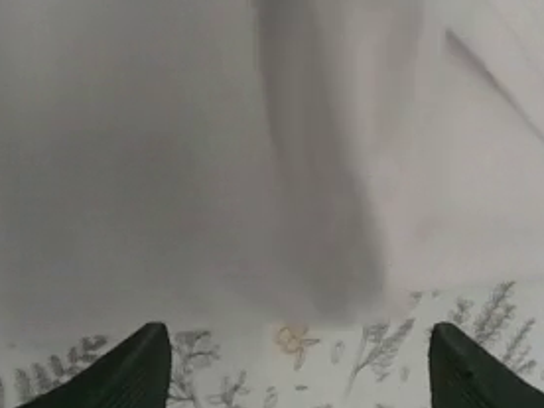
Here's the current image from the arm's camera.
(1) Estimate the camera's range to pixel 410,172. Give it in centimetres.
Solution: 21.3
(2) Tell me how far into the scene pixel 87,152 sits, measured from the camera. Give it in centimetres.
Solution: 17.5
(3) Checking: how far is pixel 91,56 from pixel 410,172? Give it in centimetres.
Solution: 9.1
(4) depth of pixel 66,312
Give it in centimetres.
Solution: 18.4
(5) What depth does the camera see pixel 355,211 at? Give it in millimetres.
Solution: 209
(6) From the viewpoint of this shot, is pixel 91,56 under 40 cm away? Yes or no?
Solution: Yes.
